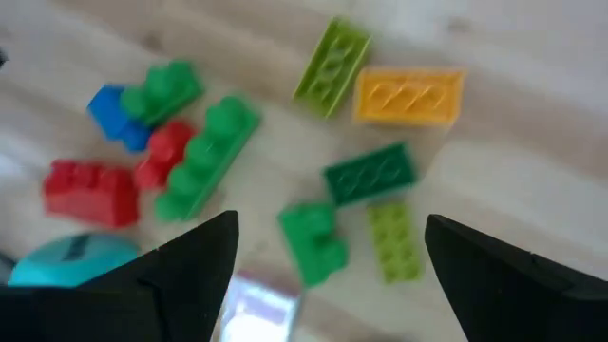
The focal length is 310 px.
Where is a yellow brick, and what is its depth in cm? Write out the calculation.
Pixel: (408, 95)
Opposite edges: (355, 95), (461, 98)
Size in pixels = √((461 - 355)² + (98 - 95)²) = 106 px
Real size ≈ 6.7 cm
Depth = focal length × real size / size in pixels = 310 × 6.7 / 106 = 19.6 cm
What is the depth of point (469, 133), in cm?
21.6
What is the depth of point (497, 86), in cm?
20.5
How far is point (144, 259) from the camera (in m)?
0.069
